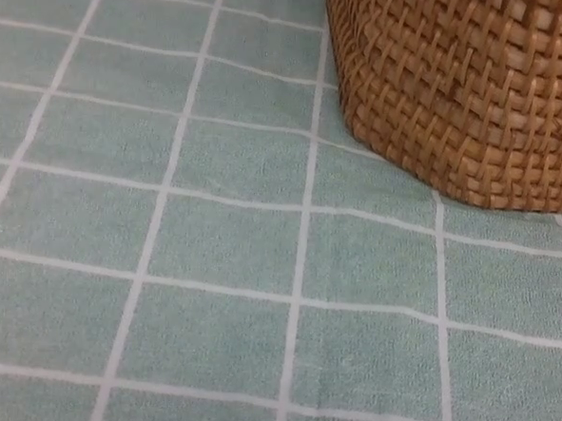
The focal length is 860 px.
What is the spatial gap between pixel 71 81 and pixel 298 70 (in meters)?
0.09

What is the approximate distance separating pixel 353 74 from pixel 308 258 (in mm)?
80

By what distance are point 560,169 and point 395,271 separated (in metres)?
0.07

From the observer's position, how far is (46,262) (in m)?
0.26

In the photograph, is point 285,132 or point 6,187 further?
point 285,132

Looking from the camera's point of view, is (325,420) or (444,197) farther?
(444,197)

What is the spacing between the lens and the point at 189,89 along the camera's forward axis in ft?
1.10

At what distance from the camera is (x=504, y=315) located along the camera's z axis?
10.83 inches

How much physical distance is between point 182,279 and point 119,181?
0.155ft

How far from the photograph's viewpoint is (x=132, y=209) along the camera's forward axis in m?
0.28

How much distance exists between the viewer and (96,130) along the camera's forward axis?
0.31 m

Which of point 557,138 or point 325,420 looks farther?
point 557,138

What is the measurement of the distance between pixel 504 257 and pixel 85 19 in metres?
0.19

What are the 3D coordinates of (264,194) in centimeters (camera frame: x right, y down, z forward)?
(-0.6, -0.6, 30.0)

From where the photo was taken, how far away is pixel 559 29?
0.865 ft

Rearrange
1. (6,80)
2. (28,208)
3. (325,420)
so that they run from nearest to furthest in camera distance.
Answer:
(325,420) < (28,208) < (6,80)

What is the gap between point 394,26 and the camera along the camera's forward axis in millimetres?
298

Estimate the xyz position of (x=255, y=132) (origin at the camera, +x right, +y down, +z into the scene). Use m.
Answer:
(-0.009, -0.029, 0.323)

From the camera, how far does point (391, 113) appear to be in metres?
0.31

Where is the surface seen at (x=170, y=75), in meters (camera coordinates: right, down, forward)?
(-0.042, -0.052, 0.341)

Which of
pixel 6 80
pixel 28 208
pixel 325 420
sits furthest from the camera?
pixel 6 80

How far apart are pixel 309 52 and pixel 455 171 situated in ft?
0.32

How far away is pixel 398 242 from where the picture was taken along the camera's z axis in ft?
0.96
